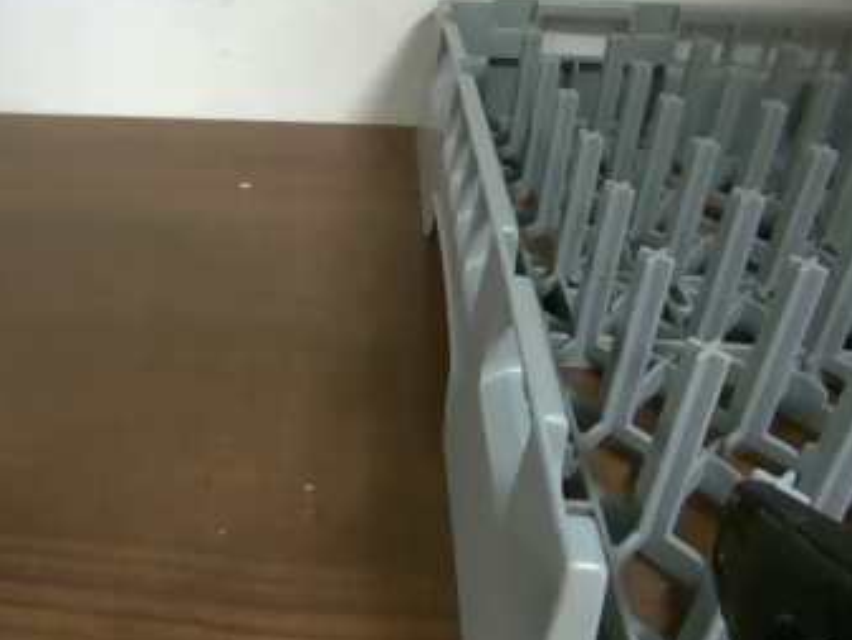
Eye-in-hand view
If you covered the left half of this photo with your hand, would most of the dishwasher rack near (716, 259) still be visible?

Yes

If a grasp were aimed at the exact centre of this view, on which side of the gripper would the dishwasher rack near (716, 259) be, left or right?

Right

